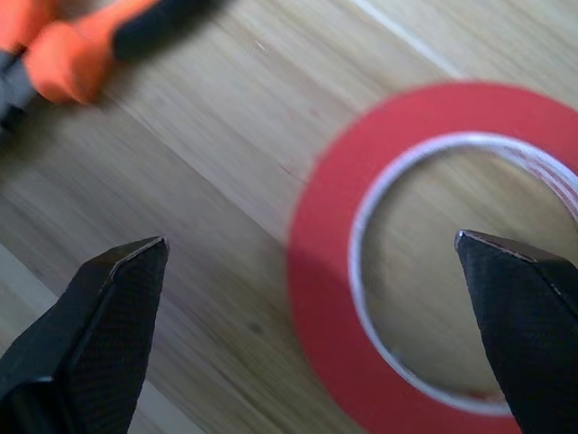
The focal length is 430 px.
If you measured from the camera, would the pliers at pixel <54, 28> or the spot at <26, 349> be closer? The spot at <26, 349>.
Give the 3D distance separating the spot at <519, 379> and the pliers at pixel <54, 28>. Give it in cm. 13.9 cm.
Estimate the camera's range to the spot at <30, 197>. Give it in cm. 12.1 cm.
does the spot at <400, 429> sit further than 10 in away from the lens No.
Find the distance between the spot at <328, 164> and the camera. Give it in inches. 4.8 in.
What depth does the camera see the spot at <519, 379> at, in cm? 7.7 cm.
